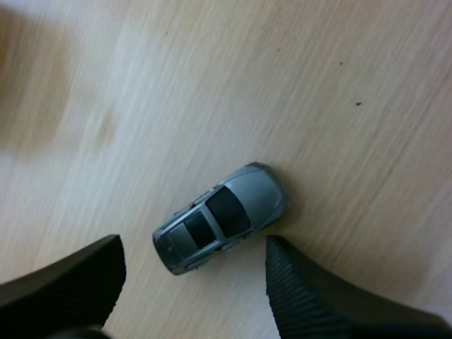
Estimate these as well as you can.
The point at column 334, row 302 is 40 millimetres above the tabletop.
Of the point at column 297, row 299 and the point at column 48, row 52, the point at column 297, row 299 is higher.
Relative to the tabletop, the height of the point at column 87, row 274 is 42 millimetres.
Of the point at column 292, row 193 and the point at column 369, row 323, the point at column 369, row 323 is higher.
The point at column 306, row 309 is 33 millimetres above the tabletop.
